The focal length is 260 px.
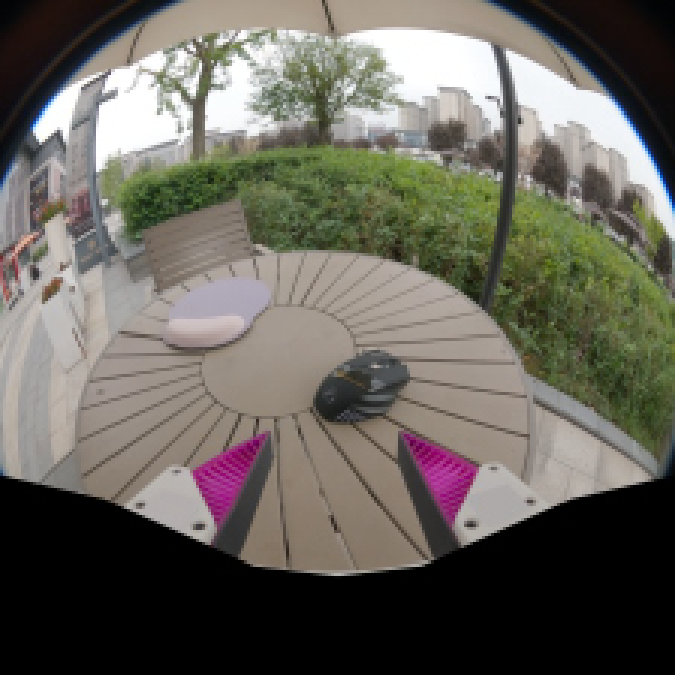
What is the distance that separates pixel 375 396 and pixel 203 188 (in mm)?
3663

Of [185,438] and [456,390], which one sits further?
[456,390]

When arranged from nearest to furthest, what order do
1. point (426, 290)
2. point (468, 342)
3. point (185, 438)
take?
point (185, 438) < point (468, 342) < point (426, 290)

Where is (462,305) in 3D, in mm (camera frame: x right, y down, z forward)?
(261, -64, 508)

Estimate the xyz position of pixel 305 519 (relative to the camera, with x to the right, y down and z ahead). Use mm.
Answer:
(-32, 186, 218)

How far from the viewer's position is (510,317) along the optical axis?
1.377 metres

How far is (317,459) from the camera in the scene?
0.274 m

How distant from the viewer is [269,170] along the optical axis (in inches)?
125.23

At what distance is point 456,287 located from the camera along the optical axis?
157.2 centimetres

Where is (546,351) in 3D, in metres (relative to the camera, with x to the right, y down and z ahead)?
(1.301, 0.090, 1.250)

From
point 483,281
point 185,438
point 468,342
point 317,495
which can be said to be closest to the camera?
point 317,495

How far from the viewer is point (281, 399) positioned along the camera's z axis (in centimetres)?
33.9

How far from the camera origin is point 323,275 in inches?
23.81

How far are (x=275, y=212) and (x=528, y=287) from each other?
7.599 ft

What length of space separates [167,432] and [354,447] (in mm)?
250

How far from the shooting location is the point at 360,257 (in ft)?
2.247

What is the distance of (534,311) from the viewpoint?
4.192ft

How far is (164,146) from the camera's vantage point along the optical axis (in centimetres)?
315.3

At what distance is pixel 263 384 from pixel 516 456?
0.359m

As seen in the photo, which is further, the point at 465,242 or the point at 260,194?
the point at 260,194

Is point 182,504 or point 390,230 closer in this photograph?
point 182,504

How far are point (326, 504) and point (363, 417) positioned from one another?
0.375 ft

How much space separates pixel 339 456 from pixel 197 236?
1.096m
